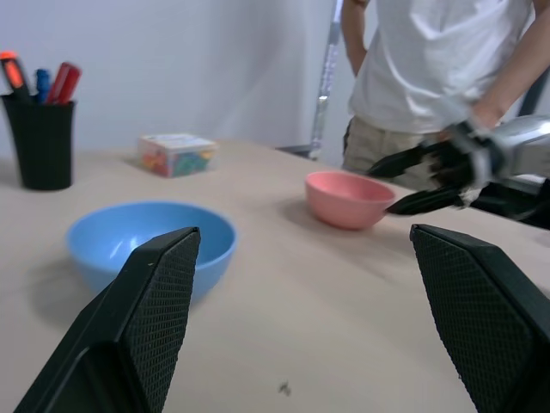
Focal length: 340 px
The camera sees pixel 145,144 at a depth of 63.1 cm.
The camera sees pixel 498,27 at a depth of 79.8 cm.
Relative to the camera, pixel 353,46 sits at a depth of 93.5 cm.
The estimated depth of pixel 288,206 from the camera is 54.6 cm.
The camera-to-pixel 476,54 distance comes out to 81.1 cm.
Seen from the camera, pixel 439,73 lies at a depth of 82.0 cm.
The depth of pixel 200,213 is 34.7 cm.
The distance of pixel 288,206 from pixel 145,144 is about 30.1 cm.
